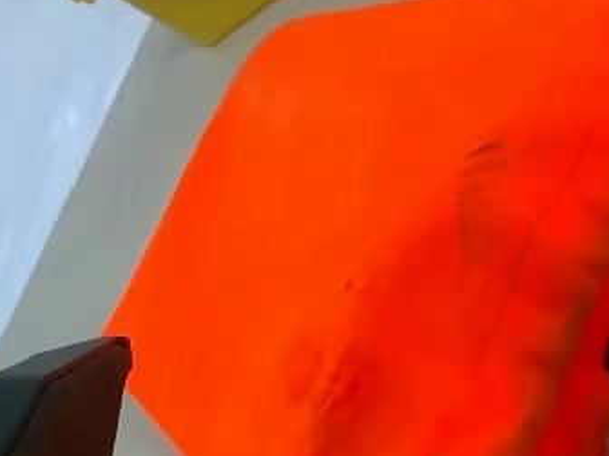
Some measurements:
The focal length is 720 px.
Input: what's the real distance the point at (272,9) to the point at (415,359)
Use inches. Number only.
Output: 11.0
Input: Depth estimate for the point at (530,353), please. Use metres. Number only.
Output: 0.099
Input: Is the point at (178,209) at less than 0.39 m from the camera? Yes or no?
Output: Yes.
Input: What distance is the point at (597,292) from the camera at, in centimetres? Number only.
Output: 10.1
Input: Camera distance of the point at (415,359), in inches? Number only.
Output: 4.5
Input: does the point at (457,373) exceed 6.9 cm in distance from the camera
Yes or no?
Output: Yes.
